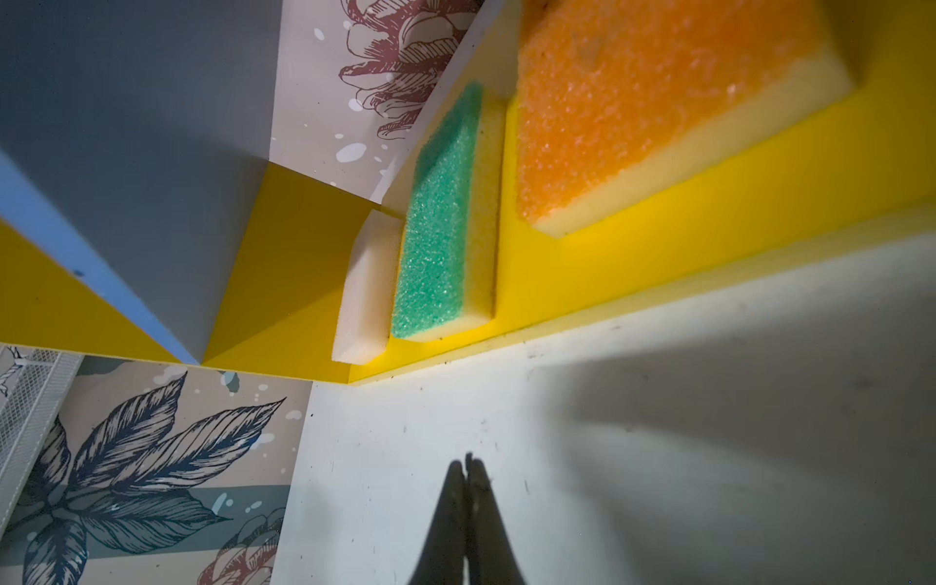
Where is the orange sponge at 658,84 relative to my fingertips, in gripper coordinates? right: 42 mm, up: 92 mm, forward: 19 mm
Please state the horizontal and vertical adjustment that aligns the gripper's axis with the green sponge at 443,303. left: 8 mm, up: 22 mm
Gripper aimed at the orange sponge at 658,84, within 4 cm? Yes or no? no
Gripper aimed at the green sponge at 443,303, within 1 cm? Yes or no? no
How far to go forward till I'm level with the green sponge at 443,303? approx. 55 mm
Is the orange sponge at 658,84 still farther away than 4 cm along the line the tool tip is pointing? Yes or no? no
